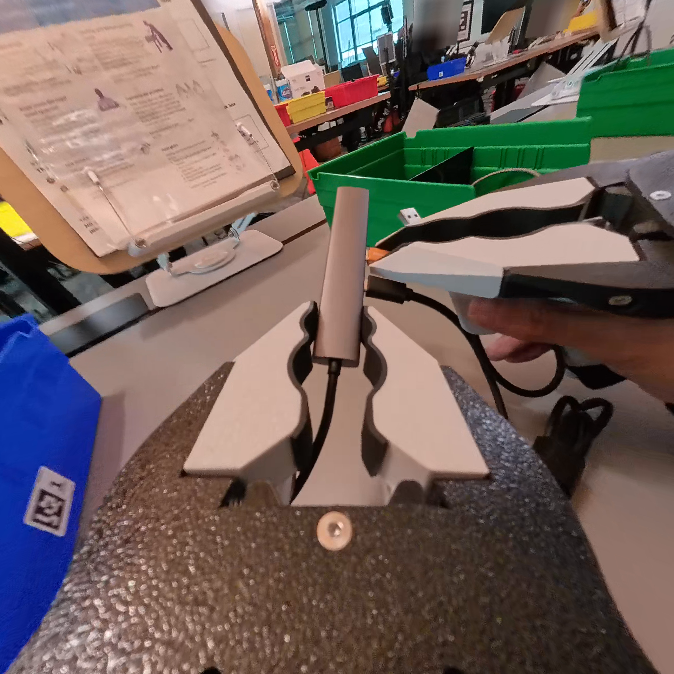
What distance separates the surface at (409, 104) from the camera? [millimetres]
That's 3174 millimetres.
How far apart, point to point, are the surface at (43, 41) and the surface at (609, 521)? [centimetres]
Around 62.2 centimetres, point to point.
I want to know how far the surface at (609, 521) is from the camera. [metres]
Roughly 0.146 metres from the viewpoint.
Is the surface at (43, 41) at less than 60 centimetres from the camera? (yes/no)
yes
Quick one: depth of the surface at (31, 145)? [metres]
Depth: 0.292 metres.
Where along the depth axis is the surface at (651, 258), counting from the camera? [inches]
I'd say 3.8 inches.
